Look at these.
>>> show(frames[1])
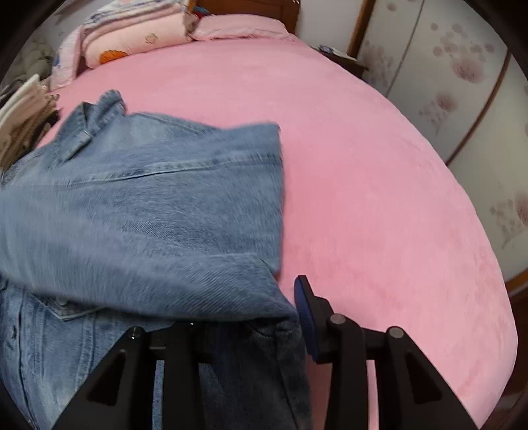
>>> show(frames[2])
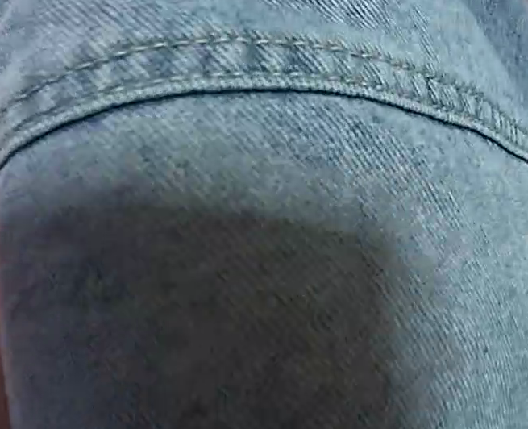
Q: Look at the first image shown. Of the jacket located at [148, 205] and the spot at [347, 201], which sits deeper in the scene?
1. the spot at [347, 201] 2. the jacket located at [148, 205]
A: 1
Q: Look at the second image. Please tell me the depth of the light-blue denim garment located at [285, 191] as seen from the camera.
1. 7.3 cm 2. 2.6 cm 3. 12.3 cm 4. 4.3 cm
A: 1
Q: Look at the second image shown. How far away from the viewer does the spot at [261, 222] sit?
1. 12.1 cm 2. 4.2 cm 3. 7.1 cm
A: 3
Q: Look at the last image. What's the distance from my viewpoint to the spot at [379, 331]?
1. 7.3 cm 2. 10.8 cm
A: 1
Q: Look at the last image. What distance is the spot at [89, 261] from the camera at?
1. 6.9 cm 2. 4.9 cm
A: 1
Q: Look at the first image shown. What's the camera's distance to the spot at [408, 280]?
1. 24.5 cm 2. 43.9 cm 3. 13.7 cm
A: 3
